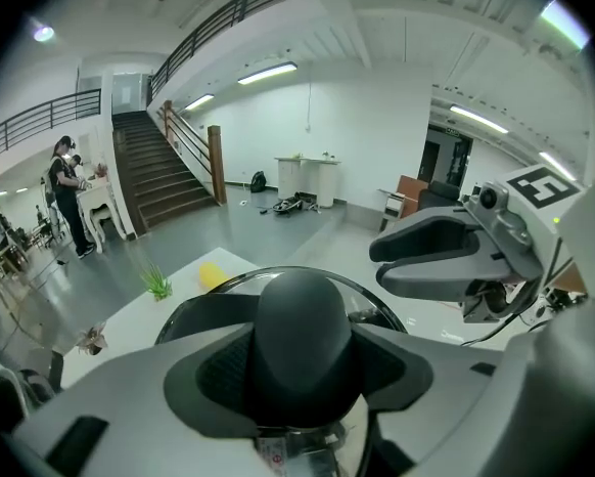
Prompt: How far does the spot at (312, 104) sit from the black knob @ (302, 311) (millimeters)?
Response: 3217 mm.

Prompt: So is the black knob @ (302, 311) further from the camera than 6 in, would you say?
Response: No.

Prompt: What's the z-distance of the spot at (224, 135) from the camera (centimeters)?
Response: 342.5 cm.

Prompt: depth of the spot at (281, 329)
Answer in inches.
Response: 3.5 in.

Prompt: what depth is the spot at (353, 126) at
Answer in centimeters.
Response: 211.1 cm.

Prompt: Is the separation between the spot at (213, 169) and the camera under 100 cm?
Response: No.

